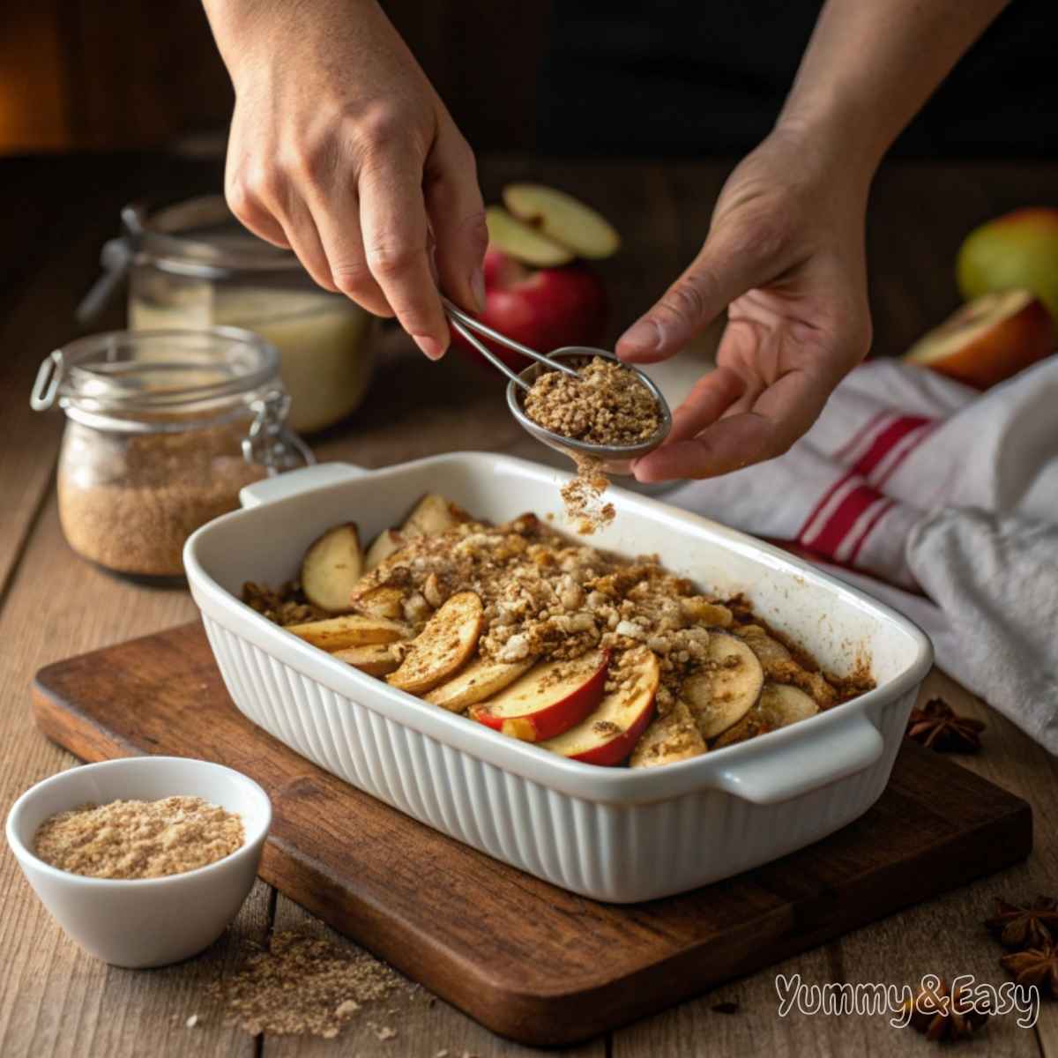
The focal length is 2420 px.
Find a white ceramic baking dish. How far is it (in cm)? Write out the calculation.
Position in the image: (523, 776)
Edge pixels: (195, 596), (888, 776)
Apparent size = √((888 − 195)² + (776 − 596)²) = 716 px
True size ≈ 24.0 cm
Distance = focal length × true size ÷ apparent size = 2420 × 24.0 ÷ 716 = 81.1 cm
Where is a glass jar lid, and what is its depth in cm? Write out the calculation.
Position in the image: (174, 386)
Edge pixels: (40, 367), (287, 403)
Apparent size = √((287 − 40)² + (403 − 367)²) = 250 px
True size ≈ 10.9 cm
Distance = focal length × true size ÷ apparent size = 2420 × 10.9 ÷ 250 = 105.5 cm
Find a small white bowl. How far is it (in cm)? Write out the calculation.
Position in the image: (143, 900)
Edge pixels: (20, 864), (259, 858)
Apparent size = √((259 − 20)² + (864 − 858)²) = 239 px
True size ≈ 7.6 cm
Distance = focal length × true size ÷ apparent size = 2420 × 7.6 ÷ 239 = 77.0 cm
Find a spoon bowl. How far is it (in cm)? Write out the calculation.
Position in the image: (572, 444)
Edge pixels: (511, 381), (657, 444)
Apparent size = √((657 − 511)² + (444 − 381)²) = 159 px
True size ≈ 5.7 cm
Distance = focal length × true size ÷ apparent size = 2420 × 5.7 ÷ 159 = 86.8 cm
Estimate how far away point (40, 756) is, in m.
0.910
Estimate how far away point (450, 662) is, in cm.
84.0
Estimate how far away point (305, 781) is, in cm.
86.2
